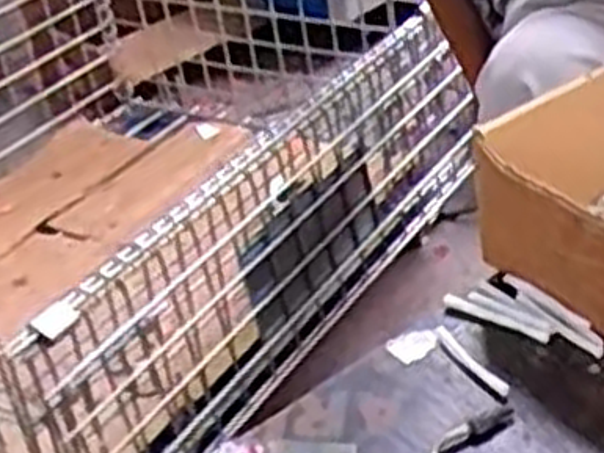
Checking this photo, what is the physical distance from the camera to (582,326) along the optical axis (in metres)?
0.598

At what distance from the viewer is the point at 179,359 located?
3.799ft

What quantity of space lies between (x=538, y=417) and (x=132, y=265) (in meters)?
0.616

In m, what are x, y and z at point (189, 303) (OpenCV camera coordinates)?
(-0.107, 0.076, 1.169)

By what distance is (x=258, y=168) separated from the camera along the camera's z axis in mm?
1244

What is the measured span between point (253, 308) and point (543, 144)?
0.661m

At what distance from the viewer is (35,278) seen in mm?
1544

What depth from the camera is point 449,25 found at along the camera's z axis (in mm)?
1353

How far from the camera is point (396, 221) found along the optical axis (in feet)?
4.774

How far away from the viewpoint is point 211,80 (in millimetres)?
1873

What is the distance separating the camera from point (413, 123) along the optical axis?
148.8 cm

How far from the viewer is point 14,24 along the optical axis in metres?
1.774

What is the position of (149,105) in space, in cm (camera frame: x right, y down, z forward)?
(-24.1, -20.1, 192.3)

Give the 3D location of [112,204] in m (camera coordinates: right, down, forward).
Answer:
(-0.262, -0.034, 1.689)
